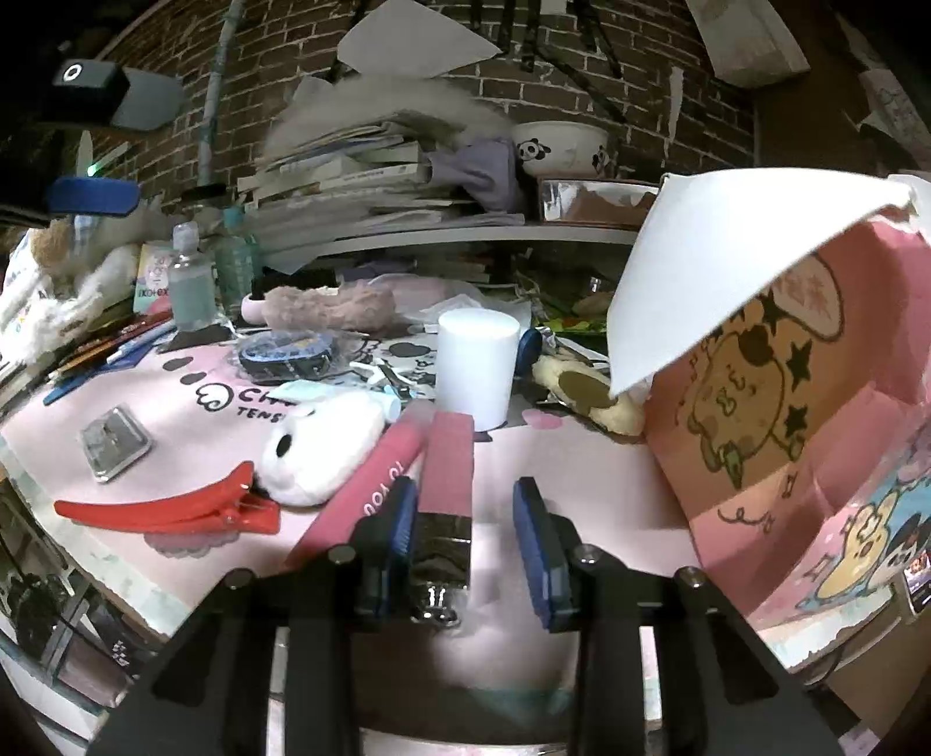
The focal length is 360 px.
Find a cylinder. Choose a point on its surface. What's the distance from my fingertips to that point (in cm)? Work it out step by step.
Where the fingertips would meet: at (468, 491), depth ≈ 12.9 cm
Cylinder: at (476, 345), depth ≈ 15.4 cm
Ahead = object depth − fingertip depth = 15.4 − 12.9 = 2.5 cm
Right of the fingertips ≈ 0.4 cm
Down from the fingertips ≈ -5.7 cm
Total distance = √(ahead² + right² + down²) = √(2.5² + 0.4² + (-5.7)²) = 6.2 cm
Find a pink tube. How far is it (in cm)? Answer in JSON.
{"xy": [360, 497], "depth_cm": 10.9}
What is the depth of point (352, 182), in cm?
32.3
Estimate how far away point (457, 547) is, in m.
0.097
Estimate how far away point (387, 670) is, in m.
0.074
